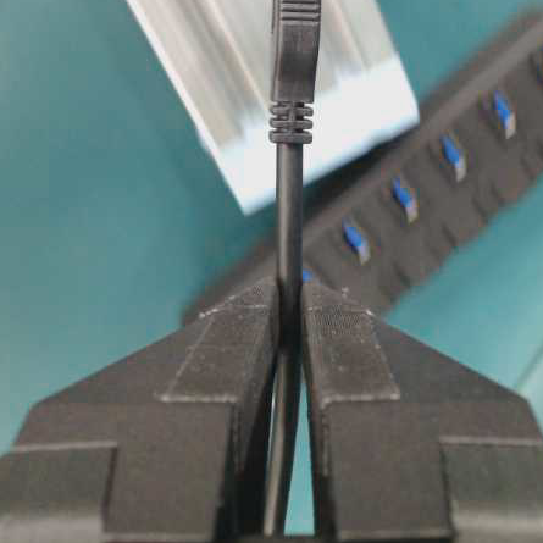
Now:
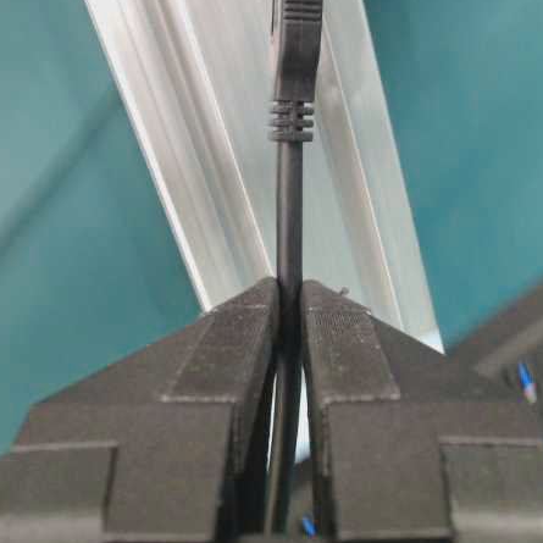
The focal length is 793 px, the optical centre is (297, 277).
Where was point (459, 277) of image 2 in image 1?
[427, 21]
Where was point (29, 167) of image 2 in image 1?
out of view
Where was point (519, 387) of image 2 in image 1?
[498, 123]
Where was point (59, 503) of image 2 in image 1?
on the gripper
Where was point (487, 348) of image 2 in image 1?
[462, 87]
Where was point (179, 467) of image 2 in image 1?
on the gripper
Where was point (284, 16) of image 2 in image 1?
moved
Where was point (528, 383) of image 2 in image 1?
[507, 117]
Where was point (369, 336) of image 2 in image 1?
on the gripper
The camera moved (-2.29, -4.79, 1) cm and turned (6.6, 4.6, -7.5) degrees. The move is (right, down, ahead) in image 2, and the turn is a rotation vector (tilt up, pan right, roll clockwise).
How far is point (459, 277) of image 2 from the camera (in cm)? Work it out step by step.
Match in image 1: (427, 21)
Lens distortion: small
With the camera's turn undone = (427, 21) rotated by (-6.6, -4.6, 7.5) degrees = (385, 135)
Shift in y = 135 - 277 = -142 px
Pixels from centre = 135 - 277 = -142 px
Depth = (focal length * move down - pixels from centre * move ahead) / shift = (793 * (-4.79) - (-142) * 1) / (-142) = (-3798.47 - (-142)) / (-142) = -3656.47 / (-142) = 25.7 cm
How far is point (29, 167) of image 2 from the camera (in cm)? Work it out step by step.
Match in image 1: out of view, so can't triangulate
Depth by eye: about 20.6 cm
